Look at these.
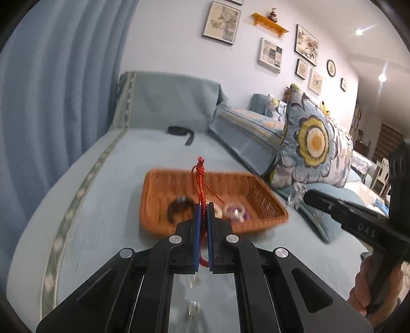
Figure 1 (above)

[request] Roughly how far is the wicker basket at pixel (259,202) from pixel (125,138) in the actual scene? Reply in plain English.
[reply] Straight-line distance, the wicker basket at pixel (259,202) to pixel (125,138): 73.0 cm.
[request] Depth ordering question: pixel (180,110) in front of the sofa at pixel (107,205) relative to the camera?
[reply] No.
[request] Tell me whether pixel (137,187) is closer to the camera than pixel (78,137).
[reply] Yes.
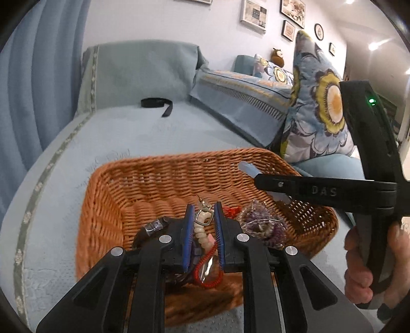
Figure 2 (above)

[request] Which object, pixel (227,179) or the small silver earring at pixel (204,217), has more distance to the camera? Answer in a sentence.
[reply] As for pixel (227,179) and the small silver earring at pixel (204,217), the farther away is pixel (227,179).
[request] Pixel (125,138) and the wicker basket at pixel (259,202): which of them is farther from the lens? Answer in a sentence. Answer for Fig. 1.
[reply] Measured from the camera, the farther of pixel (125,138) and the wicker basket at pixel (259,202) is pixel (125,138).
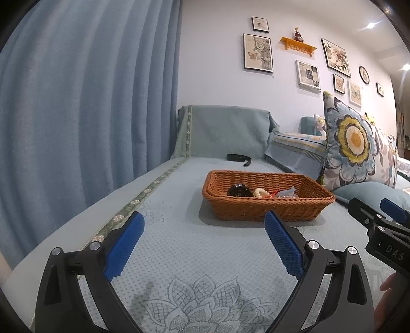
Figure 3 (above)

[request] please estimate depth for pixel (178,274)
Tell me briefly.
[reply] The distance from the camera to pixel (178,274) is 16.7 cm.
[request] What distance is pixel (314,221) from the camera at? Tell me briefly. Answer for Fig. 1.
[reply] Pixel (314,221) sits 37.3 cm from the camera.
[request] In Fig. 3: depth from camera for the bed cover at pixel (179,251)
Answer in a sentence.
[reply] The range from the camera to the bed cover at pixel (179,251) is 21.1 cm.
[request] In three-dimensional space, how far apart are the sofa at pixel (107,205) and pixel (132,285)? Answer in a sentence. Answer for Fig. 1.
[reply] The 3D distance between the sofa at pixel (107,205) and pixel (132,285) comes to 31.6 cm.
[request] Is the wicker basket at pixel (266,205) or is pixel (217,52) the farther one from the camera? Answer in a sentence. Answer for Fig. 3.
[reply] Seen from the camera, of the wicker basket at pixel (266,205) and pixel (217,52) the further one is pixel (217,52).
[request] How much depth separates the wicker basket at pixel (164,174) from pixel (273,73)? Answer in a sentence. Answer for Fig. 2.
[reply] Measured from the camera, pixel (273,73) sits behind the wicker basket at pixel (164,174) by 78.0 cm.
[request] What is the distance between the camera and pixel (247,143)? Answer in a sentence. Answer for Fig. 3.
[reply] Seen from the camera, pixel (247,143) lies at a depth of 123.1 cm.
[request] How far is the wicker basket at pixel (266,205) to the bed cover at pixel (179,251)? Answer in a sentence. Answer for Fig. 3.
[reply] Measured in 3D, the distance from the wicker basket at pixel (266,205) to the bed cover at pixel (179,251) is 16.4 cm.
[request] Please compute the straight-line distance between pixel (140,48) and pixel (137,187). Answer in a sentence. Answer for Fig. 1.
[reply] The segment joining pixel (140,48) and pixel (137,187) has a length of 123.3 cm.
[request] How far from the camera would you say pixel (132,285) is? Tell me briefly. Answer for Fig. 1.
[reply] Pixel (132,285) lies at roughly 4.9 cm from the camera.
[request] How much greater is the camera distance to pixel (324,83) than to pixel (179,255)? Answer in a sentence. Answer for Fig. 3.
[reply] From the viewpoint, pixel (324,83) is farther than pixel (179,255) by approximately 100.2 cm.
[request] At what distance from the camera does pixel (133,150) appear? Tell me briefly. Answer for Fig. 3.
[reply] The distance from the camera to pixel (133,150) is 77.2 cm.
